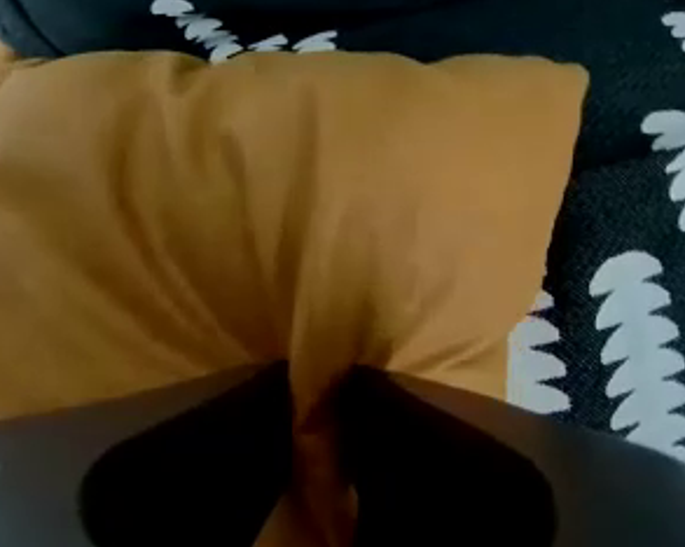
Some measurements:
Prompt: Which object, the point at <637, 169> or the point at <104, 40>, has more distance to the camera?
Response: the point at <104, 40>

Prompt: Is the gap between the camera and the point at <426, 57> smaller than 0.2 m? (yes/no)
Response: no

Prompt: What depth does the camera see the point at <220, 38> at? No need to be exact.
Response: 0.31 m

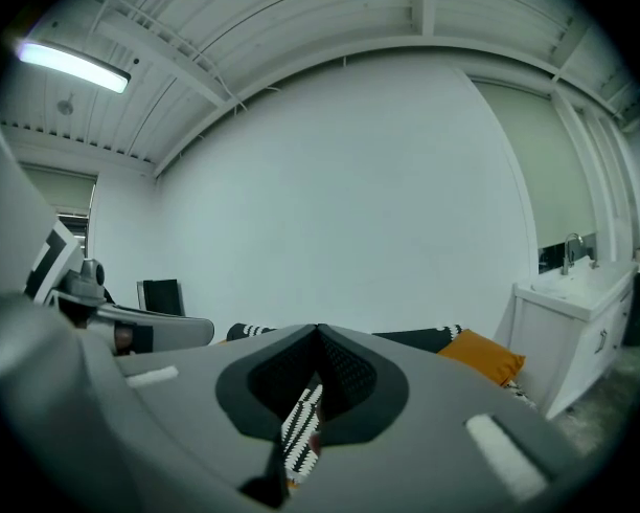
Prompt: Which object, the point at <207, 229> or the point at <402, 183>, has more distance to the camera?
Response: the point at <207, 229>

Prompt: Is the gap between the camera and the point at <415, 269> smaller than 1.3 m? (yes/no)
Response: yes

Prompt: What depth does the camera see the point at <234, 177> at? No need to be exact.
Response: 1.16 m

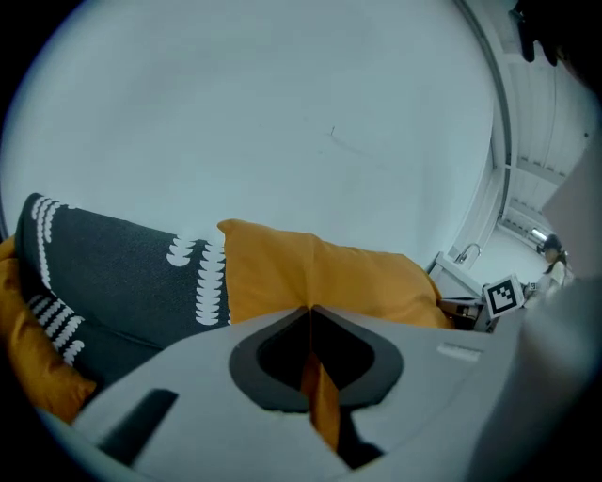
Prompt: Which object, the point at <378, 153> or the point at <282, 113>, has more distance to the camera?
Response: the point at <378, 153>

Prompt: Is the gap between the camera and the point at <285, 125> smaller than 0.4 m? (yes/no)
Response: yes

Prompt: What depth does the camera see the point at <350, 210> at? No need to be exact.
Response: 0.35 m

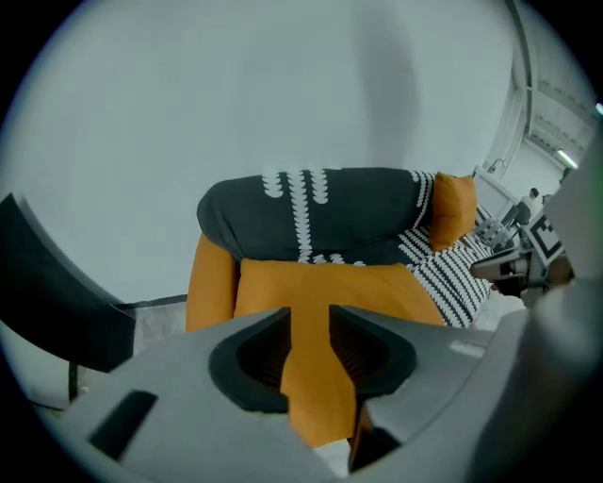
Prompt: Which object, the point at <399, 249> or the point at <370, 184>, has more distance to the camera?
Response: the point at <399, 249>

Prompt: Is the gap between the camera and the point at <271, 217> smaller than 0.24 m? (yes/no)
Response: no

Prompt: What depth does the camera see the point at <304, 194> at? No need to be exact.
Response: 0.39 m

